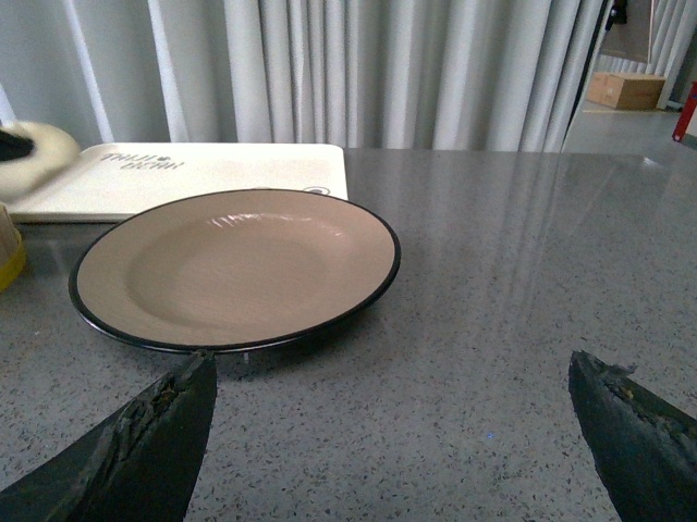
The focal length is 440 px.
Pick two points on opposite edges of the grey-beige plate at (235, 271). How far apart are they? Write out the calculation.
True size ≈ 20.9 cm
Opposite edges: (70, 288), (399, 253)
Size in pixels = sqrt((399 - 70)^2 + (288 - 253)^2) = 331 px
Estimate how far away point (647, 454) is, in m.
0.077
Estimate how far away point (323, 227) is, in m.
0.372
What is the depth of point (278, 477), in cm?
21.0
